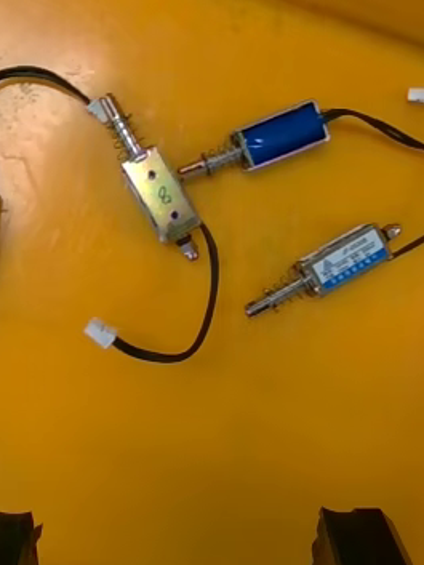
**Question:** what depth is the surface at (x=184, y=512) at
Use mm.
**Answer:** 229 mm

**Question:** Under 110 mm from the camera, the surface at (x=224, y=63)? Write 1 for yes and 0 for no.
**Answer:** 0

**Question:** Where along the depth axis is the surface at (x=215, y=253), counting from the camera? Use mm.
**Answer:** 219 mm

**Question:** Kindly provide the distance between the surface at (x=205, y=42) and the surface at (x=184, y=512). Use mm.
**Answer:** 166 mm

